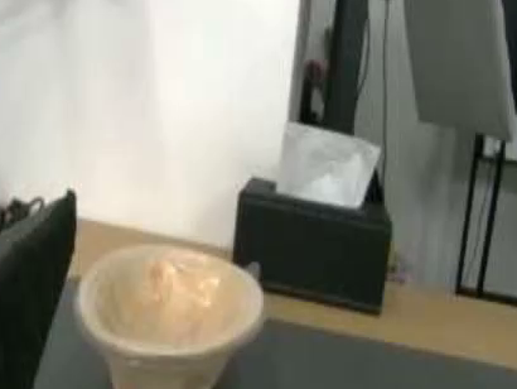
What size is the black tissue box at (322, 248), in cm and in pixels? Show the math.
Physical span ~ 19.4 cm
Opposite edges: (235, 231), (387, 261)
Apparent span = sqrt((387 - 235)**2 + (261 - 231)**2) = 155 px
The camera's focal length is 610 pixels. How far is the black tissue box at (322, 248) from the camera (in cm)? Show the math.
Distance from the camera = focal length * physical span / apparent span = 610 * 19.4 / 155 = 76.3 cm
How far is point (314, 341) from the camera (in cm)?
66.8
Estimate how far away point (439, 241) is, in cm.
297.3
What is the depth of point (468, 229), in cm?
276.9
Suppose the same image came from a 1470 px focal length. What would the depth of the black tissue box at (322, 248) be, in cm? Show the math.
Distance from the camera = focal length * physical span / apparent span = 1470 * 19.4 / 155 = 184.0 cm
